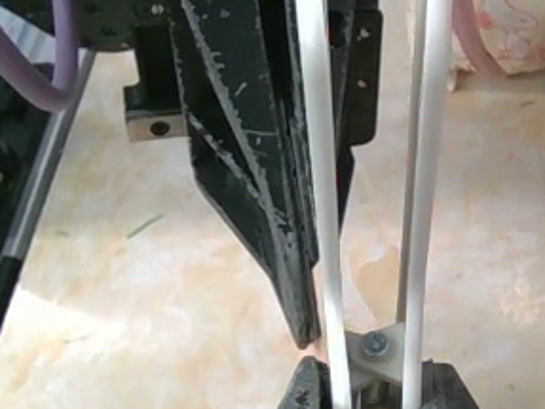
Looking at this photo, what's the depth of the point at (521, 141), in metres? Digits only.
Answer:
0.458
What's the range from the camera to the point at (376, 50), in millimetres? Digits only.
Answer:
251
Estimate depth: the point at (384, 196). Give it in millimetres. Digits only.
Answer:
475
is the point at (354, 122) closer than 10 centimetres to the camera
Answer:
no
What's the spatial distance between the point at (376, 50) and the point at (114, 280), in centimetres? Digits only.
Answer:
31.4
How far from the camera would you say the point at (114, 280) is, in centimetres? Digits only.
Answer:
52.3
